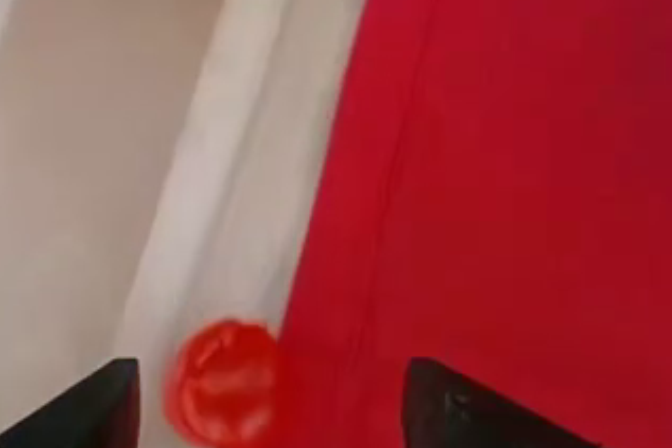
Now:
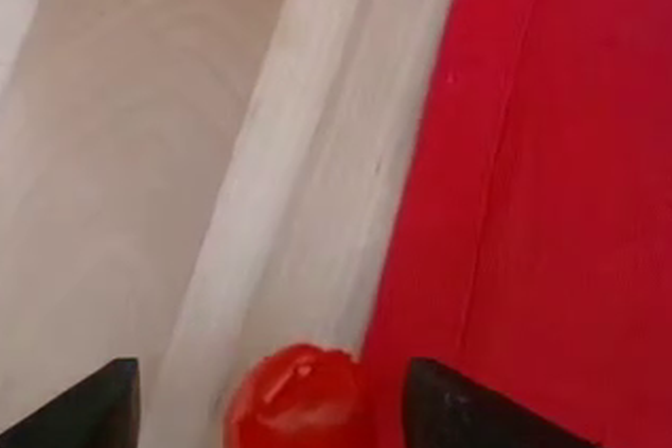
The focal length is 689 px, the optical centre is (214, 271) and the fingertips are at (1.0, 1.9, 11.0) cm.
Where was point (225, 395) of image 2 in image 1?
[164, 363]
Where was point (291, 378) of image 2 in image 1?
[218, 348]
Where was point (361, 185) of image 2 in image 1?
[281, 189]
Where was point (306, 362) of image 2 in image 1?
[230, 334]
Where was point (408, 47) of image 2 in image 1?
[320, 70]
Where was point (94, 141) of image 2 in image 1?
[51, 155]
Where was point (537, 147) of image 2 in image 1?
[428, 152]
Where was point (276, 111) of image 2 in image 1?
[208, 128]
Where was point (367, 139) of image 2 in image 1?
[285, 150]
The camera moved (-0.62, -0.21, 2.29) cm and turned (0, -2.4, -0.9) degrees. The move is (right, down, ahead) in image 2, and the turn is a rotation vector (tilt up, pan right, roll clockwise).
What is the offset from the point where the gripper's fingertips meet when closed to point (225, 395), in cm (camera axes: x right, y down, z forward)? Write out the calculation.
Same point in image 1: (164, 363)
Lens distortion: small
With the camera's turn undone = (164, 363) rotated by (0, 2.4, 0.9) degrees = (192, 362)
Parallax in x = 192 - 225 = -33 px
Pixels from centre = 192 - 214 = -22 px
Depth = (focal length × move right - pixels from centre × move ahead) / parallax = (689 × (-0.62) - (-22) × 2.29) / (-33) = (-427.18 - (-50.38)) / (-33) = -376.8 / (-33) = 11.4 cm
Right of the camera = (x - centre x) × depth / focal length = (225 - 214) × 11.4 / 689 = 0.2 cm
Down from the camera = (y - centre y) × depth / focal length = (395 - 271) × 11.4 / 689 = 2.1 cm
Offset = (right, down, depth) - fingertips = (0.2, 2.1, 11.4) - (1.0, 1.9, 11.0) = (-0.8, 0.2, 0.4) cm
Between the fingers? yes
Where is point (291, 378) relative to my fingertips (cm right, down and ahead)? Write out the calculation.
Same point in image 1: (218, 348)
Lens distortion: small
With the camera's turn undone = (218, 348) rotated by (0, 2.4, 0.9) degrees = (246, 348)
Parallax in x = 246 - 291 = -45 px
Pixels from centre = 246 - 214 = 32 px
Depth = (focal length × move right - pixels from centre × move ahead) / parallax = (689 × (-0.62) - 32 × 2.29) / (-45) = (-427.18 - 73.28) / (-45) = -500.46 / (-45) = 11.1 cm
Right of the camera = (x - centre x) × depth / focal length = (291 - 214) × 11.1 / 689 = 1.2 cm
Down from the camera = (y - centre y) × depth / focal length = (378 - 271) × 11.1 / 689 = 1.7 cm
Offset = (right, down, depth) - fingertips = (1.2, 1.7, 11.1) - (1.0, 1.9, 11.0) = (0.2, -0.2, 0.1) cm
Between the fingers? yes
